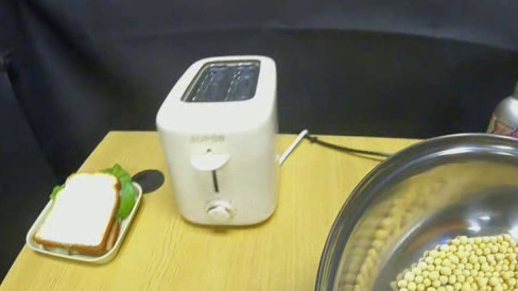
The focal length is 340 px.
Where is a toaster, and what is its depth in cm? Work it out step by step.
Position in the image: (218, 112)
Edges: (162, 142), (275, 140)
Span in the image = sqrt((275 - 162)**2 + (142 - 140)**2) = 113 px
Physical span ~ 11.3 cm
Depth = focal length * physical span / span in the image = 340 * 11.3 / 113 = 34.0 cm
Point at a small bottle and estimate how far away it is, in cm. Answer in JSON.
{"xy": [515, 115], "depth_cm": 36.2}
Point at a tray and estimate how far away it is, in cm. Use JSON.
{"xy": [81, 258], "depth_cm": 31.3}
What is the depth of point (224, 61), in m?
0.440
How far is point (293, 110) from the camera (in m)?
0.632
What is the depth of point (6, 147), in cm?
48.9
